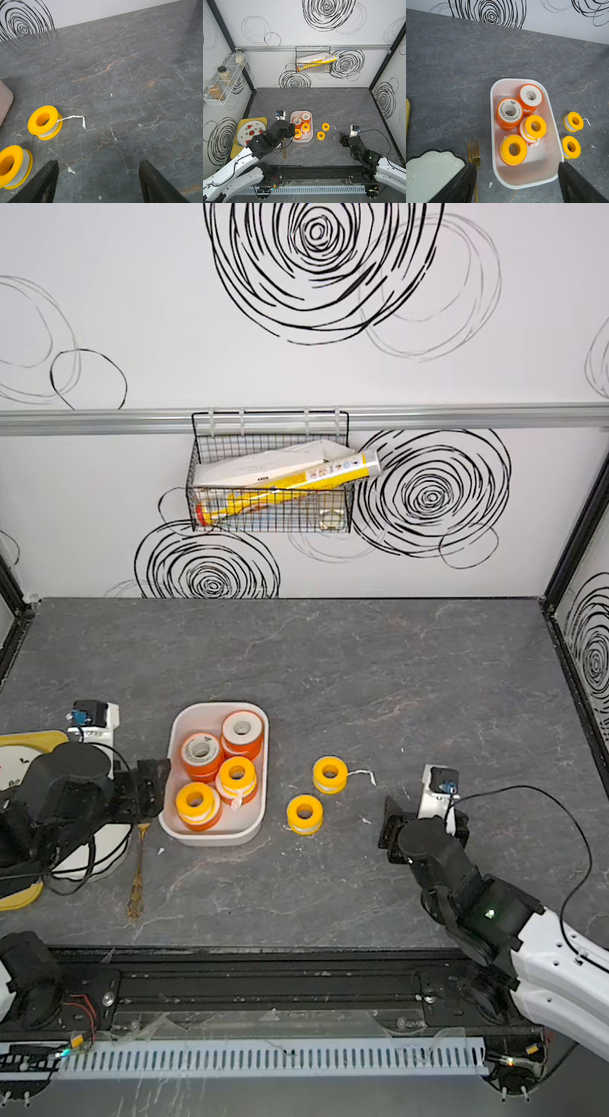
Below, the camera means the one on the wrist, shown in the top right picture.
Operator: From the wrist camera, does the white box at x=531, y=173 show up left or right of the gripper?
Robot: right
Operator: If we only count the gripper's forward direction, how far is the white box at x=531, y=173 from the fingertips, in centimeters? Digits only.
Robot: 11.8
